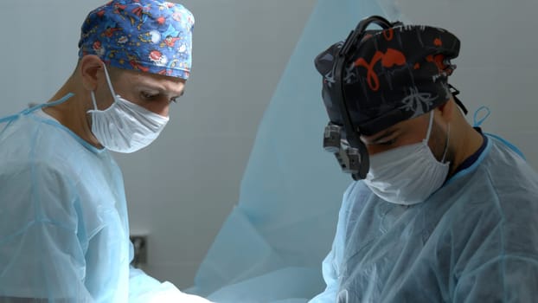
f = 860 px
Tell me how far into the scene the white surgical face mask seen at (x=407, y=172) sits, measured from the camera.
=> roughly 1.45 m
